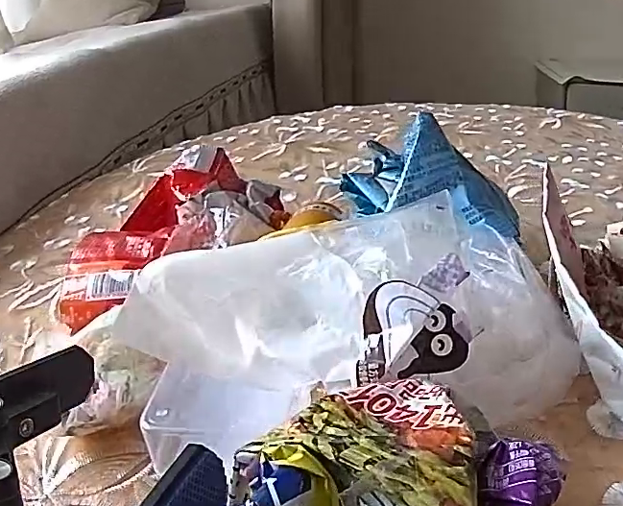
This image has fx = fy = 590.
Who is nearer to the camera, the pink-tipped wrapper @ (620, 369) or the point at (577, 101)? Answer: The pink-tipped wrapper @ (620, 369), it seems.
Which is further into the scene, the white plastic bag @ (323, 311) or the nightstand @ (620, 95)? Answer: The more distant is the nightstand.
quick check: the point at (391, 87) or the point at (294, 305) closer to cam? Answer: The point at (294, 305) is nearer.
